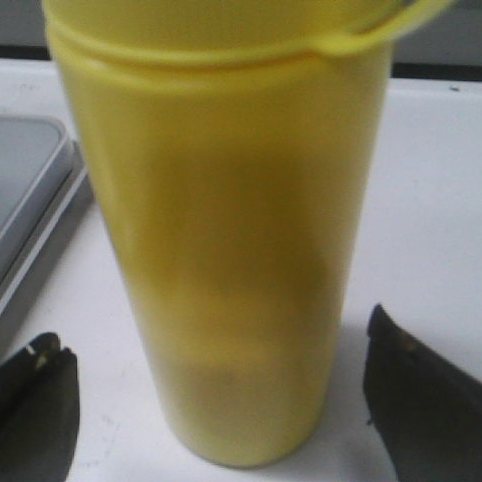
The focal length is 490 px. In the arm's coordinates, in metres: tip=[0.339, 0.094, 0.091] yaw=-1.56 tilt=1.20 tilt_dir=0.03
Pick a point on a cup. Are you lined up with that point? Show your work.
Cup: pixel (227, 114)
Spot straight below the gripper: (220, 365)
Offset right in the picture ≈ 0.005 m
Offset up in the picture ≈ 0.004 m
Picture right, in the arm's axes = (cos(yaw), sin(yaw)) = (cos(-1.56), sin(-1.56)) = (0.011, -1.000)
Picture up, in the arm's axes = (-sin(yaw), cos(yaw)) = (1.000, 0.011)
Move = offset right × picture right + offset up × picture up = 0.005 × (0.011, -1.000) + 0.004 × (1.000, 0.011) = (0.004, -0.005) m
Target = tip + move = (0.339, 0.094) + (0.004, -0.005) = (0.343, 0.089) m
Distance to move = √(0.004² + (-0.005)²) = 0.006 m
Lined up (within 0.02 m)? 0.006 < 0.02, so yes
